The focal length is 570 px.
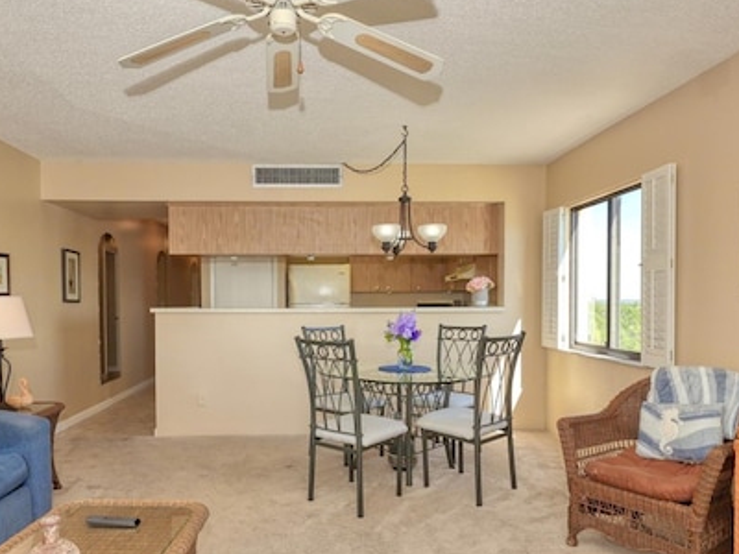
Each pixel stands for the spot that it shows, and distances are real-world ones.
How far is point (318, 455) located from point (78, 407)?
2.90 meters

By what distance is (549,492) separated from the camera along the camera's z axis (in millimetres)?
3710

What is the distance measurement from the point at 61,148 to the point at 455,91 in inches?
129

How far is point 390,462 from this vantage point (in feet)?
13.5

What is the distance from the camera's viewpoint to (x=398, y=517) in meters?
3.19

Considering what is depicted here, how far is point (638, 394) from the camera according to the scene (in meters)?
3.29

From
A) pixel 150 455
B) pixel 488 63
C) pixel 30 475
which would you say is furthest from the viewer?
pixel 150 455

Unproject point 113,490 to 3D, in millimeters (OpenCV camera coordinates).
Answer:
(-1724, 1438, 3543)

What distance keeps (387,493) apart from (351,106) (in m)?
2.54

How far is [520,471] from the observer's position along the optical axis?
415 centimetres

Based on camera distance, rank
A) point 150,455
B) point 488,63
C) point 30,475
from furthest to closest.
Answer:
point 150,455 → point 488,63 → point 30,475

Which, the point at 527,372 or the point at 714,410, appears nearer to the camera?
the point at 714,410

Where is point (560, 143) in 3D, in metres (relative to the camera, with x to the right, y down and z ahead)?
(1.52, -1.06, 4.91)

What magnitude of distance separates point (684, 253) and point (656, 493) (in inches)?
64.0

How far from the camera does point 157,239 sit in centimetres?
858

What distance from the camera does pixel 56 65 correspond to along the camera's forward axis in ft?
9.84

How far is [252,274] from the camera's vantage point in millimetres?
6720

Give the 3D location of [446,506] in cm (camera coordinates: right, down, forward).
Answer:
(45, 139, 339)

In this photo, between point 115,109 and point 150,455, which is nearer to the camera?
point 115,109

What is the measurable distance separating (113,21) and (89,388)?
4.53 meters

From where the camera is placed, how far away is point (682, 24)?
2907 mm

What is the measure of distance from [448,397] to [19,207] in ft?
12.8
